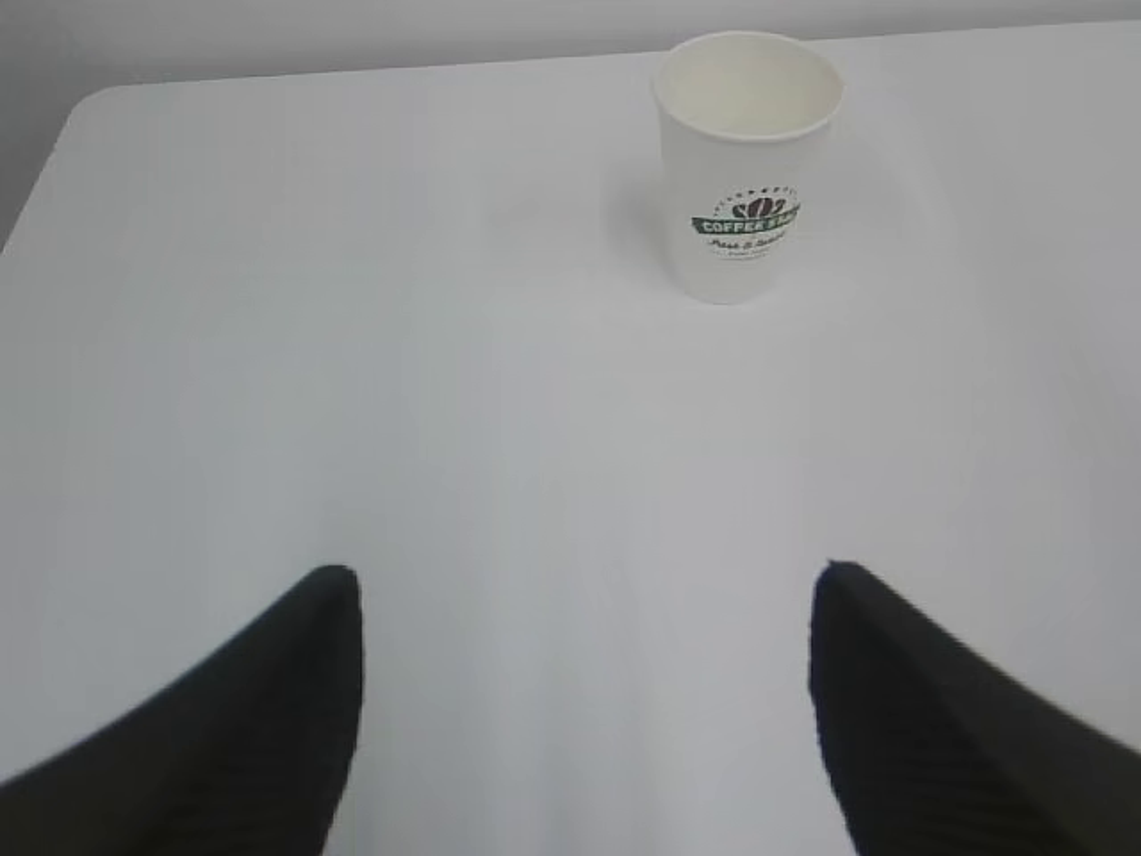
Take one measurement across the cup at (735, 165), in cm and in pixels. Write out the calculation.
True size ≈ 6.8 cm
Edge pixels: (661, 143), (801, 186)
Size in pixels = √((801 - 661)² + (186 - 143)²) = 146 px
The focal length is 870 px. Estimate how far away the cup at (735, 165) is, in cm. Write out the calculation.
Depth = focal length × true size / size in pixels = 870 × 6.8 / 146 = 40.5 cm
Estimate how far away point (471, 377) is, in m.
0.450
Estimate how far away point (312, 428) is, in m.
0.432
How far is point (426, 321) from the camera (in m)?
0.475
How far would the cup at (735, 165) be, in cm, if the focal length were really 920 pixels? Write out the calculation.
Depth = focal length × true size / size in pixels = 920 × 6.8 / 146 = 42.8 cm
